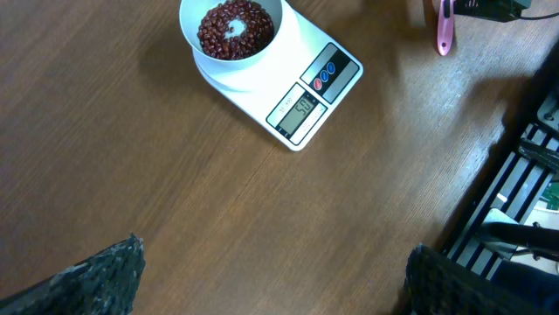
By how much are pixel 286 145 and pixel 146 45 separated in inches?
9.91

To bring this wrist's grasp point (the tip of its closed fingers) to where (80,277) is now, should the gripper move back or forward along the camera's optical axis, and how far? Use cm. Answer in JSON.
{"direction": "back", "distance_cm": 2.7}

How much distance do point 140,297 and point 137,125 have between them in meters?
0.230

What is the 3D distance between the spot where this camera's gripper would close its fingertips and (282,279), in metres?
0.301

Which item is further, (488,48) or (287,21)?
(488,48)

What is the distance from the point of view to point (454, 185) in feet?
1.259

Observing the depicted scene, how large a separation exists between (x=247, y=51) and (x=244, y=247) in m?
0.253

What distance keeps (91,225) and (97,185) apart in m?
0.054

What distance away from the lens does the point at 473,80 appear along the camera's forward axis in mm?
402

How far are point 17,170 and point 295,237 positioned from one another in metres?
0.395

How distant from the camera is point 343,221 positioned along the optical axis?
1.240 ft

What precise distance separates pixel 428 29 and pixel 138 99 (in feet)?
1.416

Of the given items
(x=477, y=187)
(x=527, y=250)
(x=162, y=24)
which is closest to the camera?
(x=527, y=250)

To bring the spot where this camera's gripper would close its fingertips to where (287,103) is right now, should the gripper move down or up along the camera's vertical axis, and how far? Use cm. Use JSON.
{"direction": "up", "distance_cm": 10.5}

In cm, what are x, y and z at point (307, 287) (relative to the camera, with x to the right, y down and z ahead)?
(3.6, 16.8, 36.8)

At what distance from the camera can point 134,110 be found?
39.9 cm

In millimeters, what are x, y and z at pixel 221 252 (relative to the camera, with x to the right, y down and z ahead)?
(-77, 125, 374)

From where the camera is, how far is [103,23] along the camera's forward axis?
417 mm

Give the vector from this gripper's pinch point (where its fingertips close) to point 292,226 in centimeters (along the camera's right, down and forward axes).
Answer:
(1.7, 5.7, 28.2)

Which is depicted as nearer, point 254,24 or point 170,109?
point 254,24

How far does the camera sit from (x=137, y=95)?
402 millimetres

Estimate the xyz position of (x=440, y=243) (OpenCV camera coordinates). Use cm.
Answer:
(21.4, 11.4, 37.5)

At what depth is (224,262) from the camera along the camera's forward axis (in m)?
0.372

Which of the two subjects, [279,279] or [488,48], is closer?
[279,279]

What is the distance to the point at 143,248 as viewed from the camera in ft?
1.230

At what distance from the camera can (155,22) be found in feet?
1.365

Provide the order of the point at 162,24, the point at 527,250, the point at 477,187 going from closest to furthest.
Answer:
1. the point at 527,250
2. the point at 477,187
3. the point at 162,24
